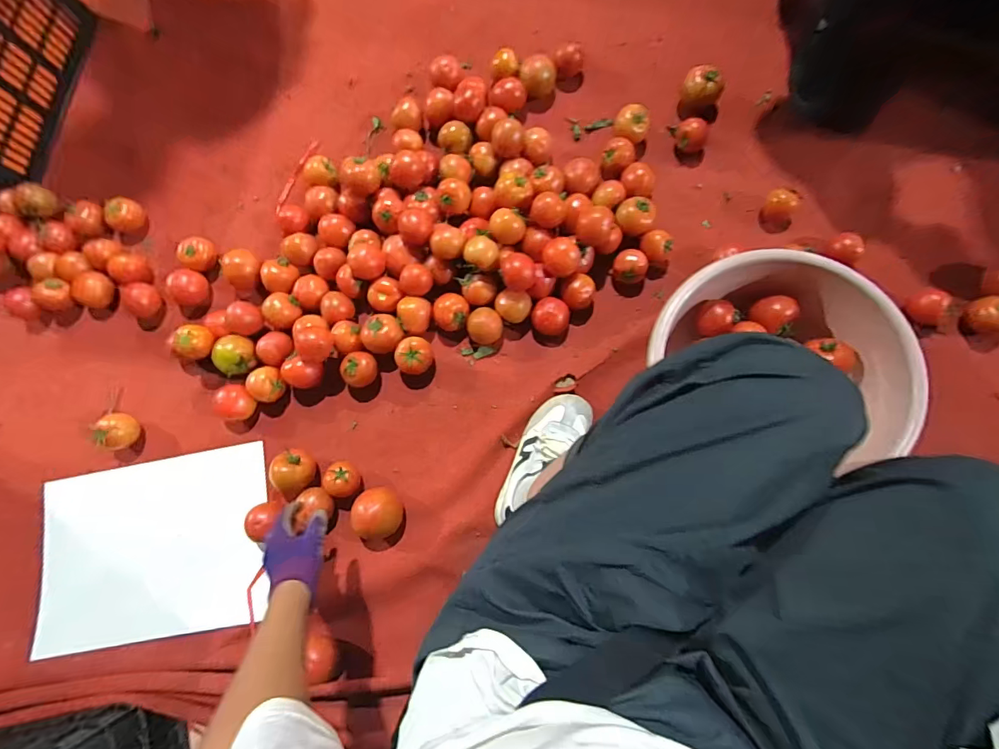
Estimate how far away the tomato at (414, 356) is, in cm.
77.4
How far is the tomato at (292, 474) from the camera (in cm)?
75.3
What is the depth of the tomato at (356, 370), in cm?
77.8
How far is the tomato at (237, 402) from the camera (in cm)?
79.0
